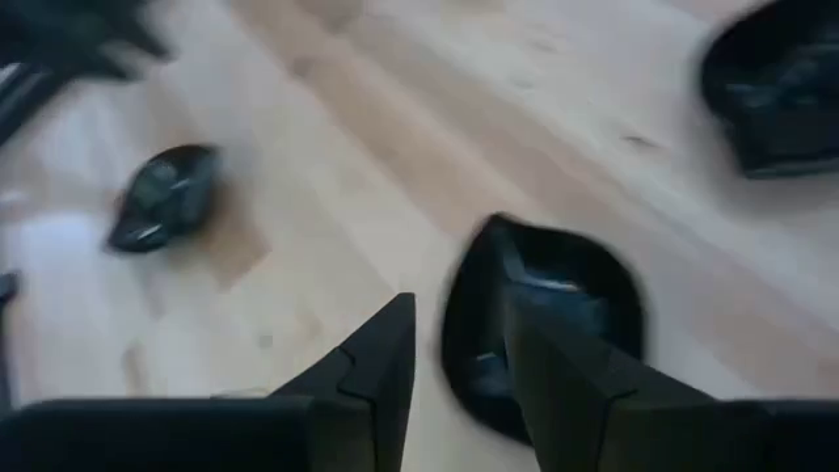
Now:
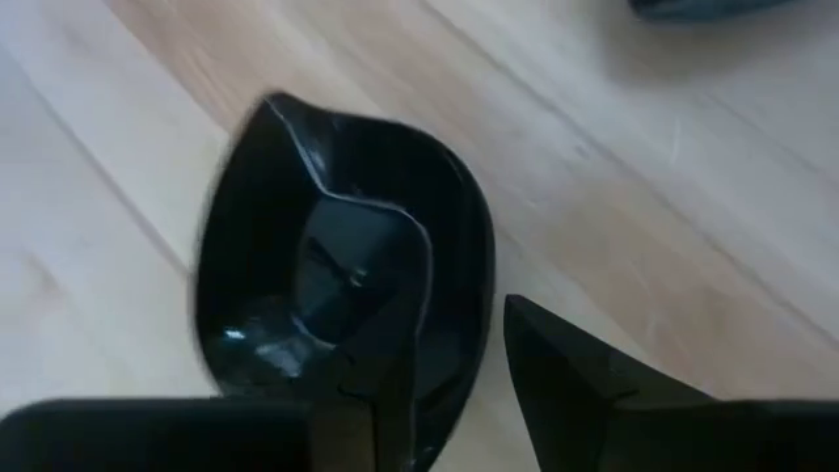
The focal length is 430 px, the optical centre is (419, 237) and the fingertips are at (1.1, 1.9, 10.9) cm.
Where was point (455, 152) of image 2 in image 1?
[616, 258]
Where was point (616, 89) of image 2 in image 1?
[728, 219]
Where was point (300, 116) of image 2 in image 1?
[505, 228]
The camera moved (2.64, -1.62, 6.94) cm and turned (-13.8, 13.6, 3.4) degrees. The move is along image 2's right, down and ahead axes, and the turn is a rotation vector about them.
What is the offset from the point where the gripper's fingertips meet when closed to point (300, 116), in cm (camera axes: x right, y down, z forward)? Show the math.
Match in image 1: (505, 228)
Lens distortion: small
Without the rotation = (505, 228) rotated by (13.8, -13.6, -3.4) degrees = (399, 120)
Shift in x = 399 - 300 = 99 px
Pixels from centre = 399 - 419 = -20 px
Depth = (focal length * move right - pixels from centre * move ahead) / shift = (430 * 2.64 - (-20) * 6.94) / 99 = (1135.2 - (-138.8)) / 99 = 1274 / 99 = 12.9 cm
Right of the camera = (x - centre x) * depth / focal length = (300 - 419) * 12.9 / 430 = -3.6 cm
Down from the camera = (y - centre y) * depth / focal length = (116 - 237) * 12.9 / 430 = -3.6 cm
Offset = (right, down, depth) - fingertips = (-3.6, -3.6, 12.9) - (1.1, 1.9, 10.9) = (-4.7, -5.5, 2.0) cm
Between the fingers? no
